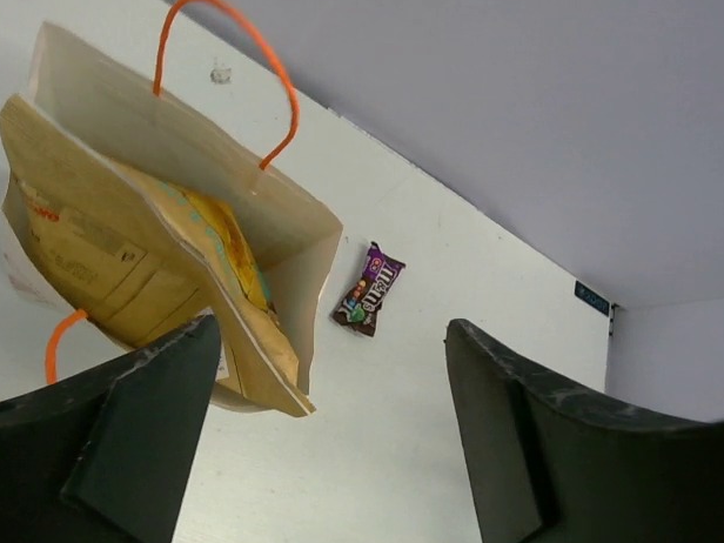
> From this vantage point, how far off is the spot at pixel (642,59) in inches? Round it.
19
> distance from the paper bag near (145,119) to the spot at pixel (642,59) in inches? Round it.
19
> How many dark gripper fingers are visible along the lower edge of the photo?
Two gripper fingers
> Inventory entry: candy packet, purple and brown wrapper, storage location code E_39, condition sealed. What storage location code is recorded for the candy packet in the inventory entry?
The recorded storage location code is E_39.
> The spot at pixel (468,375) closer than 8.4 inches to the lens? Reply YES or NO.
YES
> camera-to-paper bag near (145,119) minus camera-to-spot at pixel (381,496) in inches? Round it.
-11
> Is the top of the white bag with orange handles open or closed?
The top of the white bag is open.
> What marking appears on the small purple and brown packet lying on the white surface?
White "m&m's" lettering
